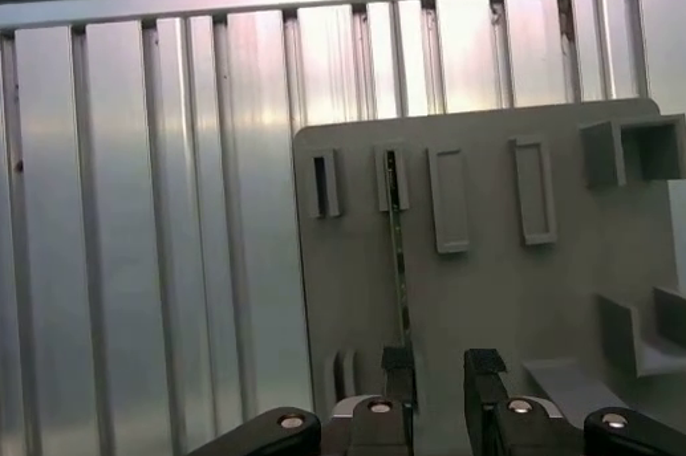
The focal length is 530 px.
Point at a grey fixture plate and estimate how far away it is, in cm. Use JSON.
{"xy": [514, 304], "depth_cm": 28.9}
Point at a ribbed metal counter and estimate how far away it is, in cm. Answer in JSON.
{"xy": [141, 239], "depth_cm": 29.2}
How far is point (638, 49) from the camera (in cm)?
30.7
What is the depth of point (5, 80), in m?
0.297
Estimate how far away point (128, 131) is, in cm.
29.4
